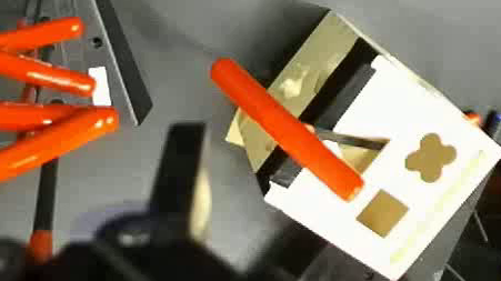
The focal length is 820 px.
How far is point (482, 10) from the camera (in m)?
0.771
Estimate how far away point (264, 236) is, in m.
0.801
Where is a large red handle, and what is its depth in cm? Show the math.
Pixel: (233, 79)
Edges: (213, 64), (356, 194)
Span in the image = sqrt((356 - 213)**2 + (194 - 64)**2) = 193 px
Real span ~ 12.6 cm
Depth = focal length * real span / span in the image = 820 * 12.6 / 193 = 53.5 cm
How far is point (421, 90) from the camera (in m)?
0.625
